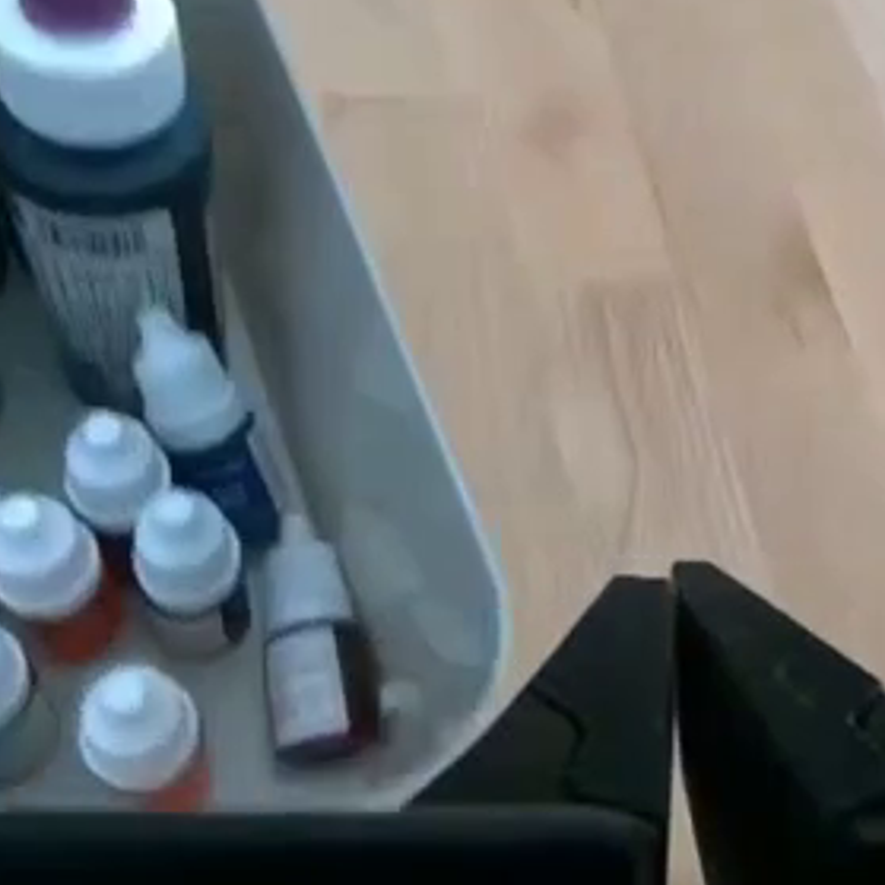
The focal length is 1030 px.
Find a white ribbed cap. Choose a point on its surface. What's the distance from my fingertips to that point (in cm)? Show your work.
Where the fingertips would meet: at (669, 601), depth ≈ 10.9 cm
White ribbed cap: at (115, 467), depth ≈ 17.5 cm
Ahead = object depth - fingertip depth = 17.5 - 10.9 = 6.6 cm
Right of the fingertips ≈ -8.8 cm
Down from the fingertips ≈ -1.1 cm
Distance = sqrt(ahead^2 + right^2 + down^2) = sqrt(6.6^2 + (-8.8)^2 + (-1.1)^2) = 11.1 cm
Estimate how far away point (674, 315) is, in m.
0.28
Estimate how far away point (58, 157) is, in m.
0.16
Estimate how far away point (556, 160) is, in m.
0.30
